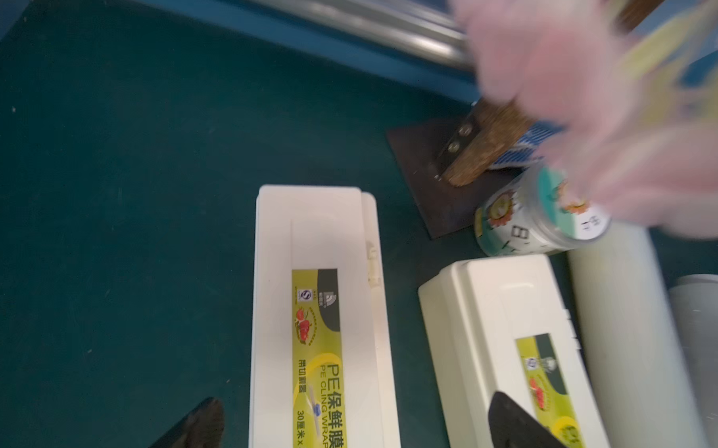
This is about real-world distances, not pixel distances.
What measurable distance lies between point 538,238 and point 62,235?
418 millimetres

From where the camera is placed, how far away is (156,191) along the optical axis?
0.840 ft

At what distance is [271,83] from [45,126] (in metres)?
0.220

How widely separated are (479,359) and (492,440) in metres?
0.108

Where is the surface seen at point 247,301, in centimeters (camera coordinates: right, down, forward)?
(-10.1, 6.6, 23.4)

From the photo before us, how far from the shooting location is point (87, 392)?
19.1 centimetres

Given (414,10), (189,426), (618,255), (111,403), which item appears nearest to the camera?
(189,426)

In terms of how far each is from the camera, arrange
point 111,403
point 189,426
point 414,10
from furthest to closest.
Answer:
point 414,10 → point 111,403 → point 189,426

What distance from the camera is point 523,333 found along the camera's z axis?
17.9 centimetres

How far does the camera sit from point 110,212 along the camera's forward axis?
0.793 ft

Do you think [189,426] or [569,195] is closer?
[189,426]

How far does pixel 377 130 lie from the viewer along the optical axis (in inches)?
13.05

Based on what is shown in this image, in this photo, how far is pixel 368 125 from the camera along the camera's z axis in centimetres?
33.1

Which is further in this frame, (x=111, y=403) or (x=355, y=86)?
(x=355, y=86)

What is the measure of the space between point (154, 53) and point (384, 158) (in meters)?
0.282

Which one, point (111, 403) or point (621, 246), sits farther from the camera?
point (621, 246)

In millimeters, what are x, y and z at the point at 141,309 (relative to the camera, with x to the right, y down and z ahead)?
(-185, 68, 218)

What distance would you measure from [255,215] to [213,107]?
13.1 centimetres

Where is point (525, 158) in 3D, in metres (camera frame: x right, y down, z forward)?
(0.206, -0.074, 0.342)

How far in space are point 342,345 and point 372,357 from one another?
0.028 meters

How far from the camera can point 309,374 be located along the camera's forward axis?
0.697 ft

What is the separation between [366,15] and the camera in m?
0.307

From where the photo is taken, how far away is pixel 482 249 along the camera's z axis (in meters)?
0.301
